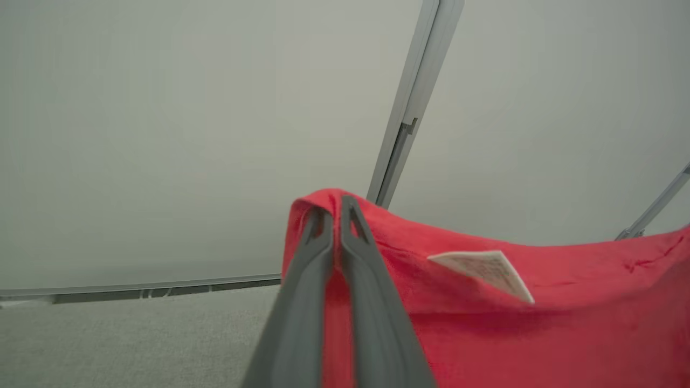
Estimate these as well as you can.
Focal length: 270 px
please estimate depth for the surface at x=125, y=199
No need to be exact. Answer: Depth: 44 cm.
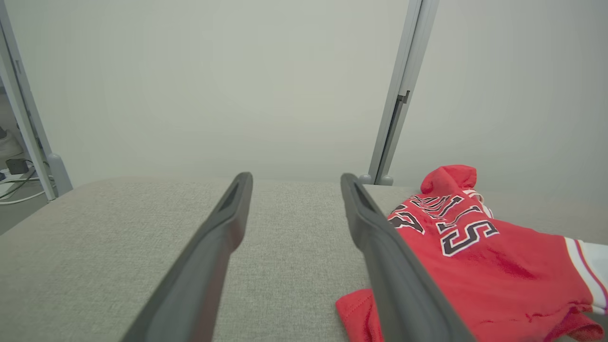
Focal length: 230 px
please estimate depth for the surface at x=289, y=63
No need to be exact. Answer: Depth: 58 cm.
